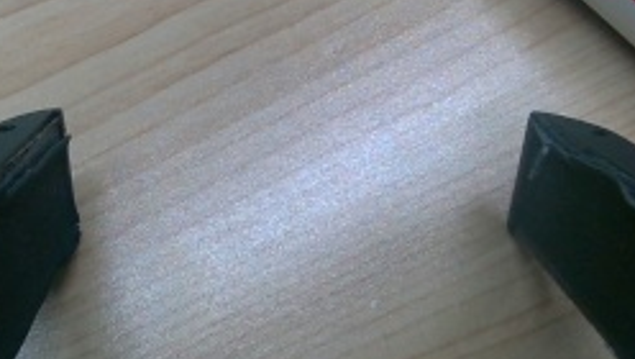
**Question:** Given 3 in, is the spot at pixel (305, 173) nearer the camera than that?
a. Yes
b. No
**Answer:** b

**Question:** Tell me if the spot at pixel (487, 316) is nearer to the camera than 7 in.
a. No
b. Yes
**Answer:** b

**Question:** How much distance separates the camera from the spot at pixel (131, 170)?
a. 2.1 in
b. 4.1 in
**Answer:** b

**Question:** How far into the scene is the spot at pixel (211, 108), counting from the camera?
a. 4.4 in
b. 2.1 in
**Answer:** a

